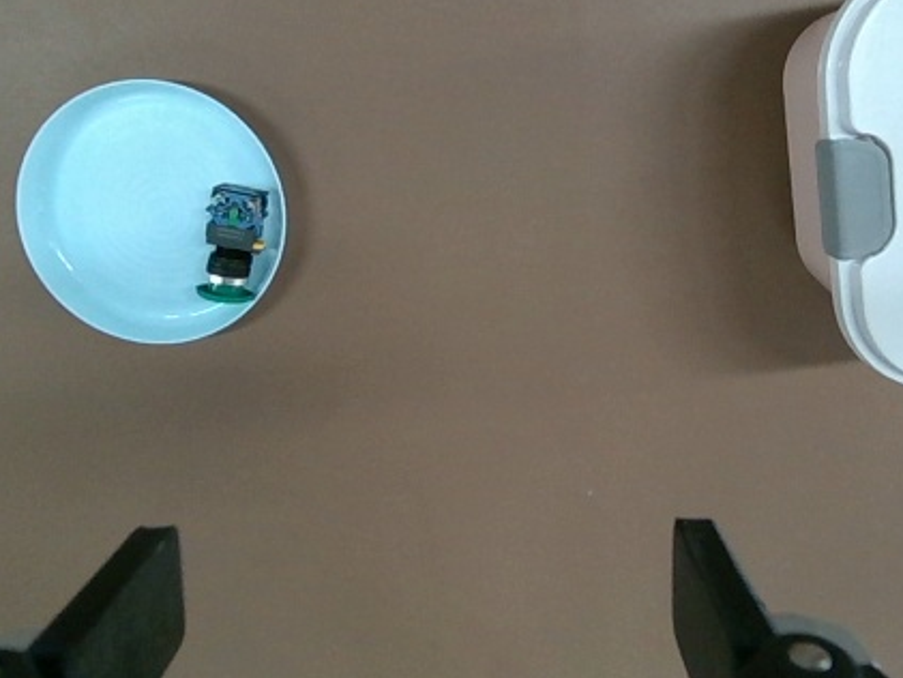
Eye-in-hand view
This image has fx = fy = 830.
### Would swinging the camera left bring the component closer to the middle of the image?
yes

### After a top-bottom mirror of this image, would the plate @ (116, 194) sit in the left or right half?
left

### With 12 o'clock as straight ahead, which is closer to the direction of the component for a viewer at the camera looking where it looks: 9 o'clock or 3 o'clock?
9 o'clock

### Should someone behind the camera, looking the same way, grab the plate @ (116, 194) with their right or left hand if they want to reach across their body?
right

